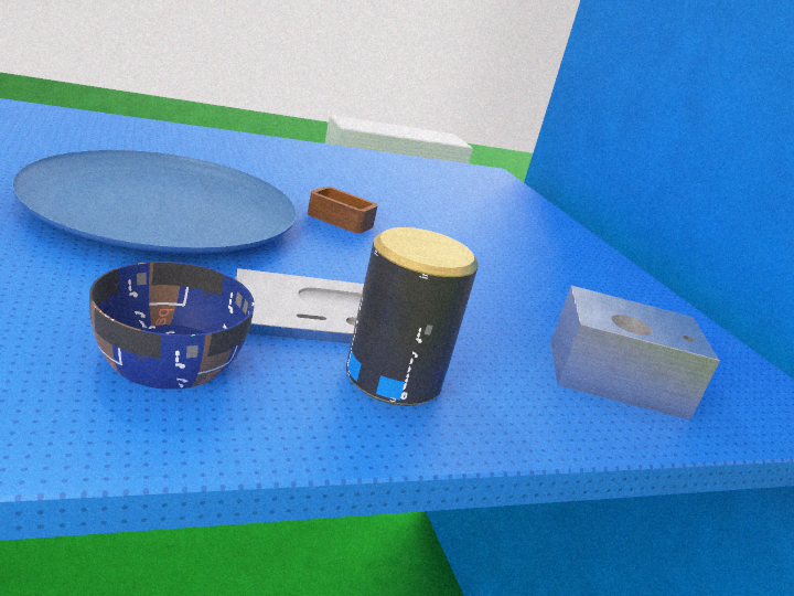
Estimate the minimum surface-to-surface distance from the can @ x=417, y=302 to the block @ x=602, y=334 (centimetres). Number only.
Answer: 10.6
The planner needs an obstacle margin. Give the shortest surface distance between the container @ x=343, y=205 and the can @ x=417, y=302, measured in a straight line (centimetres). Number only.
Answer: 25.8
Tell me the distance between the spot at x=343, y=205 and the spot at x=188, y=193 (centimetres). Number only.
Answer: 17.4
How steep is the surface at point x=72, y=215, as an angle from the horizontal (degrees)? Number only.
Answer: 0
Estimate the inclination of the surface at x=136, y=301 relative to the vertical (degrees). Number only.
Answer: 17
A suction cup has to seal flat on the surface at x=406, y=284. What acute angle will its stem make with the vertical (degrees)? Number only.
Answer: 90
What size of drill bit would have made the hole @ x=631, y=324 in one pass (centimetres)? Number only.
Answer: 3.4
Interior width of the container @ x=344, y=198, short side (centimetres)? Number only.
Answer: 3.3
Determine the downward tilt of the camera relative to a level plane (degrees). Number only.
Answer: 25
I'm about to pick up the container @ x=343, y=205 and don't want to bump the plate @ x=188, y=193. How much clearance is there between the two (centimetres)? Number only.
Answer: 2.7
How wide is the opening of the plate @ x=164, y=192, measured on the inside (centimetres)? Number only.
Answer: 27.0
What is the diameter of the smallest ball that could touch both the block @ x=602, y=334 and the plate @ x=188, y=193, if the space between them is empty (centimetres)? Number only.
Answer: 27.8
